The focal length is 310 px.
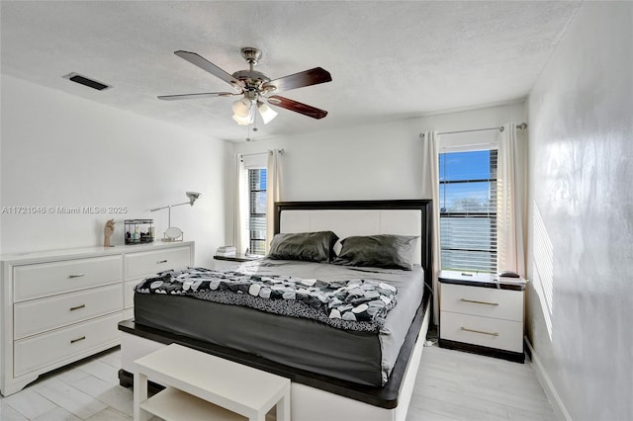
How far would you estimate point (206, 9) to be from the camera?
1.77 m

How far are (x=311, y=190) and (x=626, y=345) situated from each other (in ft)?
11.7

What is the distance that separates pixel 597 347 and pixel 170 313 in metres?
2.48

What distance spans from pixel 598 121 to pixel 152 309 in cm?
293

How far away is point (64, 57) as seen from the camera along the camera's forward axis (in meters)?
2.33

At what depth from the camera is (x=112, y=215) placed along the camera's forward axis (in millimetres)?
3463

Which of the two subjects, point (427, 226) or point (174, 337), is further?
point (427, 226)

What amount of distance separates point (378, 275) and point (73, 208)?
3100 mm

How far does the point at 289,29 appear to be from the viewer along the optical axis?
6.40 feet

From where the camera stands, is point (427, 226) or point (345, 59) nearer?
point (345, 59)

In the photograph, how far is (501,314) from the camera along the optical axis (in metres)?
2.85

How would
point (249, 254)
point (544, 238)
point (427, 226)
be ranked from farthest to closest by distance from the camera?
point (249, 254) → point (427, 226) → point (544, 238)

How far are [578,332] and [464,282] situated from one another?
1276 mm

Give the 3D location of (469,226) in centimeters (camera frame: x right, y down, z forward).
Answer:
(176, 19, 355)

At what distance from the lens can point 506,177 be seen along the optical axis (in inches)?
127

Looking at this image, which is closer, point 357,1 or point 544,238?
point 357,1

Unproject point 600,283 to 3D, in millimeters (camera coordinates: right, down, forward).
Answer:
(1329, 340, 1442)

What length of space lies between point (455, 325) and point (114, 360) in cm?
325

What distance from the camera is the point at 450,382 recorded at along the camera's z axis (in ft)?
8.02

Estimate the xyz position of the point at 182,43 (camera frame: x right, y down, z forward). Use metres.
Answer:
(-0.92, -1.15, 2.12)

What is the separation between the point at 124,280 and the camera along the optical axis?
3137mm

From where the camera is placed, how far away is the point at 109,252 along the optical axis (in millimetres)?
2990

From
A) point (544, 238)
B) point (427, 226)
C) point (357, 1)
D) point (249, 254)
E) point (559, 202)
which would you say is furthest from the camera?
point (249, 254)
